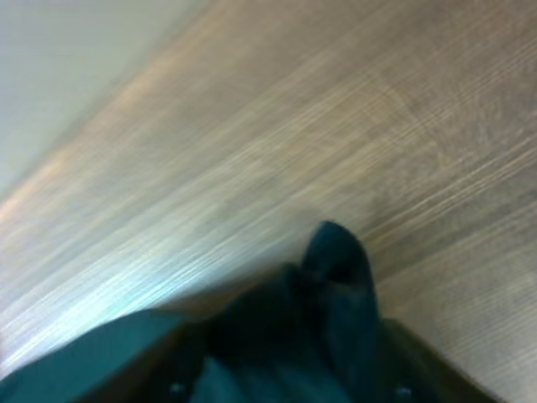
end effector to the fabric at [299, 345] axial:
0.09 m
